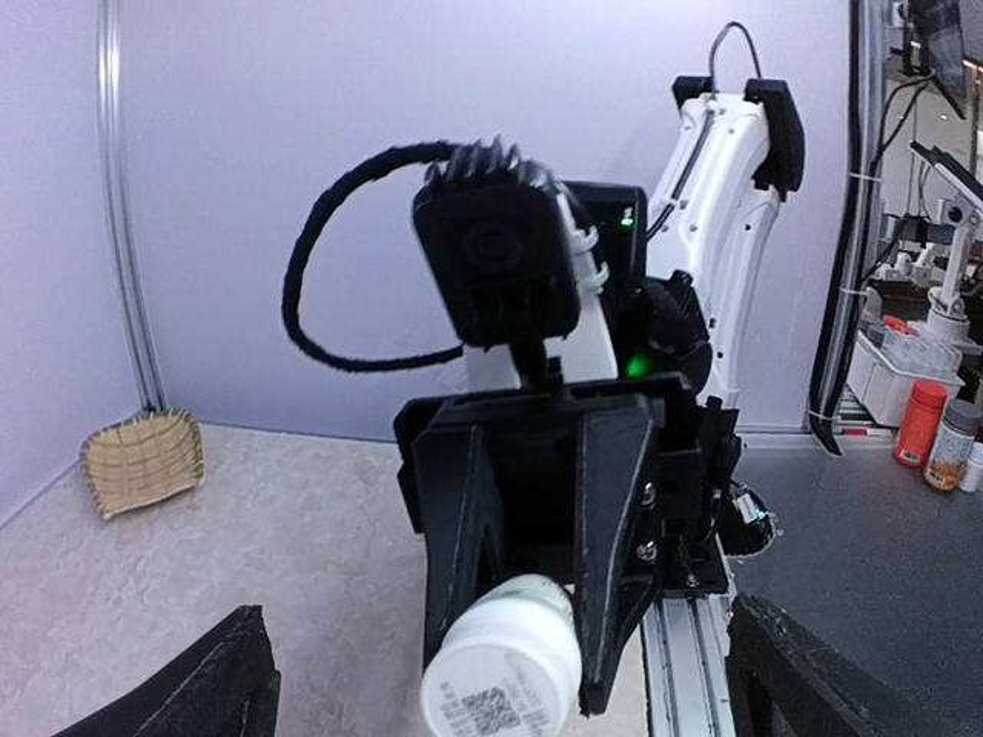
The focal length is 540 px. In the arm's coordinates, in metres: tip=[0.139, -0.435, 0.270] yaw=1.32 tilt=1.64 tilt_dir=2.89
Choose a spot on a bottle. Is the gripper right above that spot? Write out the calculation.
Bottle: pixel (503, 674)
Spot straight below the gripper: (500, 638)
Offset right in the picture ≈ 0.000 m
Offset up in the picture ≈ -0.013 m
Picture right, in the arm's axes = (cos(yaw), sin(yaw)) = (cos(1.32), sin(1.32)) = (0.248, 0.969)
Picture up, in the arm's axes = (-sin(yaw), cos(yaw)) = (-0.969, 0.248)
Move = offset right * picture right + offset up * picture up = 0.000 * (0.248, 0.969) + (-0.013) * (-0.969, 0.248) = (0.013, -0.003) m
New position = tip + move = (0.139, -0.435) + (0.013, -0.003) = (0.152, -0.438) m
Length of the move = sqrt(0.013^2 + (-0.003)^2) = 0.013 m
Lined up (within 0.02 m)? 0.013 < 0.02, so yes
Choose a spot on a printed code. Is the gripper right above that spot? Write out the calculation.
Printed code: pixel (493, 714)
Spot straight below the gripper: (500, 638)
Offset right in the picture ≈ -0.002 m
Offset up in the picture ≈ -0.018 m
Picture right, in the arm's axes = (cos(yaw), sin(yaw)) = (cos(1.32), sin(1.32)) = (0.248, 0.969)
Picture up, in the arm's axes = (-sin(yaw), cos(yaw)) = (-0.969, 0.248)
Move = offset right * picture right + offset up * picture up = -0.002 * (0.248, 0.969) + (-0.018) * (-0.969, 0.248) = (0.017, -0.006) m
New position = tip + move = (0.139, -0.435) + (0.017, -0.006) = (0.156, -0.441) m
Length of the move = sqrt(0.017^2 + (-0.006)^2) = 0.018 m
Lined up (within 0.02 m)? 0.018 < 0.02, so yes
